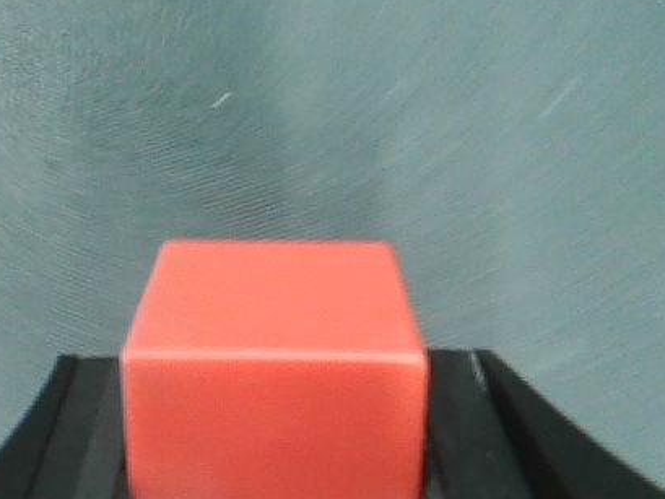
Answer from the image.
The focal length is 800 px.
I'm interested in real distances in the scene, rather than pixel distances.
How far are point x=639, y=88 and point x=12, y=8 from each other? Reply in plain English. Straight-line distance, point x=639, y=88 to point x=12, y=8: 18.3 centimetres.
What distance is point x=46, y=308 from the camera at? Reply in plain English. Point x=46, y=308 lies at roughly 23.5 centimetres from the camera.
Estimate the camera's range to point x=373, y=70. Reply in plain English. Looking through the camera, point x=373, y=70 is about 23.0 centimetres away.
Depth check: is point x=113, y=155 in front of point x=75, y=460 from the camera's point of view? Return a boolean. false
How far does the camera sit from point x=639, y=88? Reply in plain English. The camera sees point x=639, y=88 at a depth of 22.8 centimetres.
